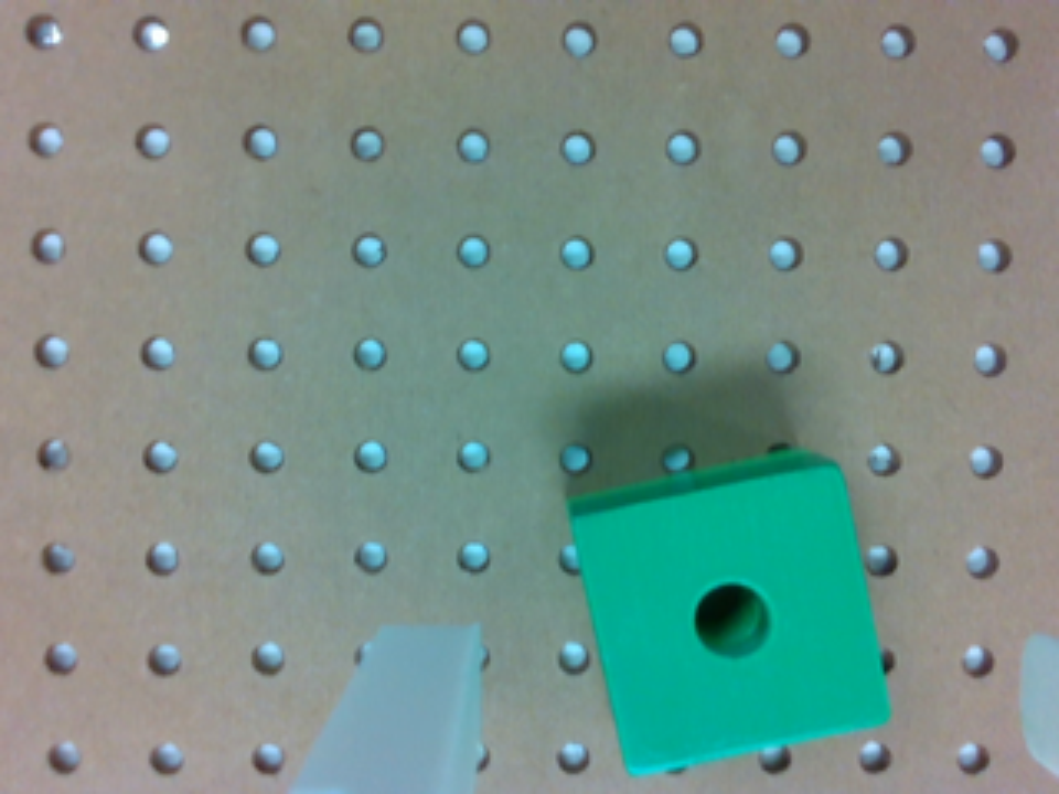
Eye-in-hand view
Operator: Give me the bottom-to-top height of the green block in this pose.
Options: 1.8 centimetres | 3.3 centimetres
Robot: 3.3 centimetres
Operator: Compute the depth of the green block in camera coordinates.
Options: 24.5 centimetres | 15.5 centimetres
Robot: 24.5 centimetres
